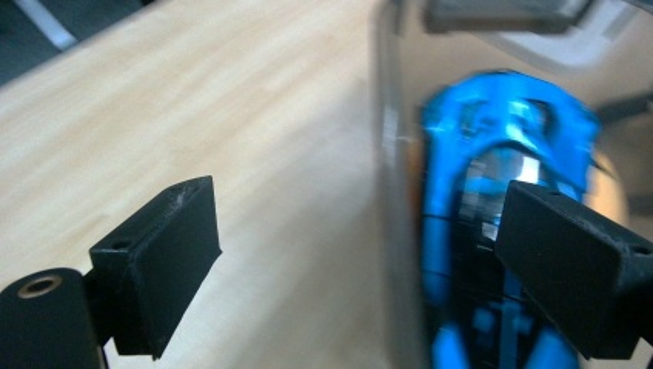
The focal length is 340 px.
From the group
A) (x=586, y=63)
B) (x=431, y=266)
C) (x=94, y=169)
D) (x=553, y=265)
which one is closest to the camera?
(x=553, y=265)

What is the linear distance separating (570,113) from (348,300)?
17.3 cm

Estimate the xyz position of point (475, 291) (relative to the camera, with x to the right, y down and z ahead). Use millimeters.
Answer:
(62, 44, 139)

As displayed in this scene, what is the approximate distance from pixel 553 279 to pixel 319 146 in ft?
0.76

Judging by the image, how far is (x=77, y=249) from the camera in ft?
0.84

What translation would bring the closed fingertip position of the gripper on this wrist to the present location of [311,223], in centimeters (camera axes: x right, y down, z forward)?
(-2.1, 2.3, 14.9)

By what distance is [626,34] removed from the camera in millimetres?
350

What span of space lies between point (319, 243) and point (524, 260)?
17.9cm

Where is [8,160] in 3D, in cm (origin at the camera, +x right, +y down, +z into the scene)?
(-28.2, -2.2, 29.5)

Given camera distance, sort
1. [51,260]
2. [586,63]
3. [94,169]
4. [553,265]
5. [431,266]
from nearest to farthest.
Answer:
[553,265], [431,266], [51,260], [94,169], [586,63]

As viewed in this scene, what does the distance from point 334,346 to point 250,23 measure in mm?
335

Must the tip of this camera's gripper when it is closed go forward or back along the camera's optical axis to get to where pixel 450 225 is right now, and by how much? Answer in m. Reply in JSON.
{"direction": "forward", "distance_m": 0.037}

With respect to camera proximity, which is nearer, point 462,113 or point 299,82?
point 462,113

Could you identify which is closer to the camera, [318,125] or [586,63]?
[318,125]

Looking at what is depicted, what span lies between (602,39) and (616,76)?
2.01 inches

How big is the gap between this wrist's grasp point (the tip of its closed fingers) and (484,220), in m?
0.07

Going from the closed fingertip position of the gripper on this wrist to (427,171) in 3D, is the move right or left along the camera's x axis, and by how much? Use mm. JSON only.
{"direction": "right", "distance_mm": 38}

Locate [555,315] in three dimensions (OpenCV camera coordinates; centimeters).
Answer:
(5.3, 3.1, 7.7)

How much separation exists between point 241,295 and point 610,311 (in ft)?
0.71

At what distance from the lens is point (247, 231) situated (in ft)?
0.86

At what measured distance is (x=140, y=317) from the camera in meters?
0.07

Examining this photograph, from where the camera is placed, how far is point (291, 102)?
31.7 cm

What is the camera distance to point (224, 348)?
0.22 meters

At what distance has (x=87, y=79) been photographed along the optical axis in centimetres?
33.7

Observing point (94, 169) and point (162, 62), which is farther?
point (162, 62)

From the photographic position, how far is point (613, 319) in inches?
2.55

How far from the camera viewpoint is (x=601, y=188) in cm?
18.1
